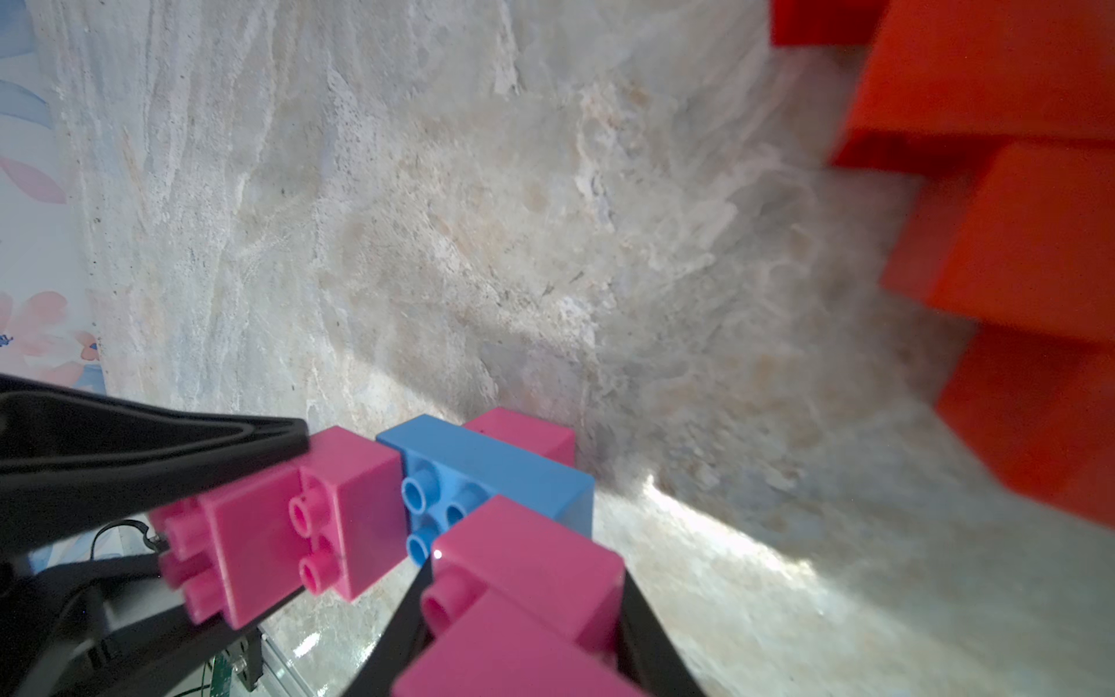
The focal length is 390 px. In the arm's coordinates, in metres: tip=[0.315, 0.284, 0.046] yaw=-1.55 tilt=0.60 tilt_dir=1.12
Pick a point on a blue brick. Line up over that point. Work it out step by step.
Blue brick: pixel (459, 466)
Spot straight below the gripper: (592, 500)
Gap right in the image ~ -0.023 m
Gap up in the image ~ 0.021 m
Image right, in the arm's axes = (cos(yaw), sin(yaw)) = (cos(-1.55), sin(-1.55)) = (0.021, -1.000)
Image up, in the arm's axes = (-sin(yaw), cos(yaw)) = (1.000, 0.021)
Move = gap right * image right + gap up * image up = -0.023 * (0.021, -1.000) + 0.021 * (1.000, 0.021) = (0.021, 0.023) m
Goal = tip + move = (0.315, 0.284) + (0.021, 0.023) = (0.336, 0.307) m
Distance to move = sqrt(0.021**2 + 0.023**2) = 0.031 m
Lined up to begin with (within 0.02 m)? 0.031 >= 0.02, so no
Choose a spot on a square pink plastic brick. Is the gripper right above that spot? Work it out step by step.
Square pink plastic brick: pixel (346, 512)
Spot straight below the gripper: (592, 500)
Gap right in the image ~ -0.041 m
Gap up in the image ~ 0.014 m (measured in the arm's xy plane; from this camera angle, the point appears below the landing spot)
Image right, in the arm's axes = (cos(yaw), sin(yaw)) = (cos(-1.55), sin(-1.55)) = (0.021, -1.000)
Image up, in the arm's axes = (-sin(yaw), cos(yaw)) = (1.000, 0.021)
Move = gap right * image right + gap up * image up = -0.041 * (0.021, -1.000) + 0.014 * (1.000, 0.021) = (0.013, 0.041) m
Goal = tip + move = (0.315, 0.284) + (0.013, 0.041) = (0.328, 0.325) m
Distance to move = sqrt(0.013**2 + 0.041**2) = 0.043 m
Lined up (within 0.02 m)? 0.043 >= 0.02, so no
